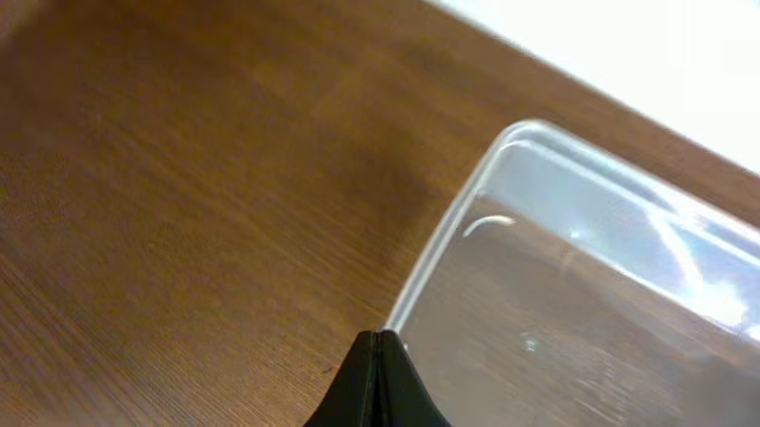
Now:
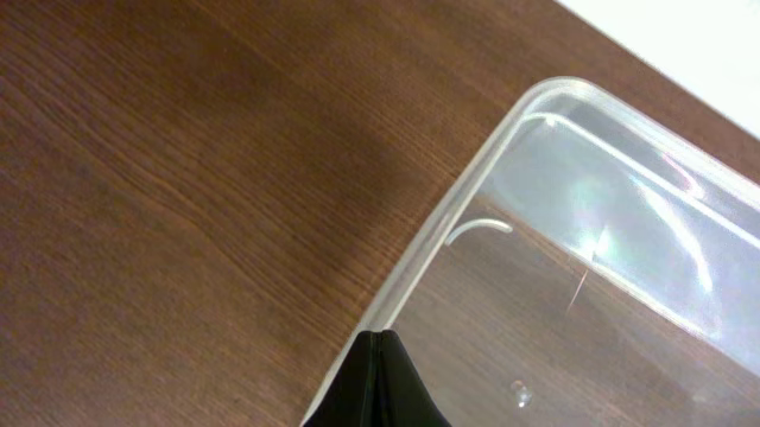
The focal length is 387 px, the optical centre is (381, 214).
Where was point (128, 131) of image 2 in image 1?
[201, 157]
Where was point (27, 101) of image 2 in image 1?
[135, 142]
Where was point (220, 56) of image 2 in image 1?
[261, 100]
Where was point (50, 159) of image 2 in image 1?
[151, 180]
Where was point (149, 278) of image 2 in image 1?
[221, 256]
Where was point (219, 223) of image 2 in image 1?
[266, 216]
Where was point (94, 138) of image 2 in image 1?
[179, 163]
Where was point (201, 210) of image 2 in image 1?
[254, 208]
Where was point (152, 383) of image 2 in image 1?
[227, 328]
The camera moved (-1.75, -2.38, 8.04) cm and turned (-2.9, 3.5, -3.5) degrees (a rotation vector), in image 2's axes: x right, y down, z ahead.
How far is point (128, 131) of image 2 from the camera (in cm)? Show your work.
Same point in image 1: (201, 157)
Lens distortion: small
Without the rotation = (201, 157) rotated by (2.9, -3.5, 3.5) degrees = (174, 123)
Disparity in x = 174 - 128 = 46 px
Pixels from centre = 174 - 381 = -207 px
Depth = (focal length * move right - pixels from centre * move ahead) / disparity = (387 * (-1.75) - (-207) * 8.04) / 46 = (-677.25 - (-1664.28)) / 46 = 987.03 / 46 = 21.5 cm
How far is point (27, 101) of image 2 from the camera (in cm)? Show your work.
Same point in image 1: (135, 142)
Lens distortion: small
Without the rotation = (135, 142) rotated by (2.9, -3.5, 3.5) degrees = (103, 101)
Disparity in x = 103 - 27 = 76 px
Pixels from centre = 103 - 381 = -278 px
Depth = (focal length * move right - pixels from centre * move ahead) / disparity = (387 * (-1.75) - (-278) * 8.04) / 76 = (-677.25 - (-2235.12)) / 76 = 1557.87 / 76 = 20.5 cm
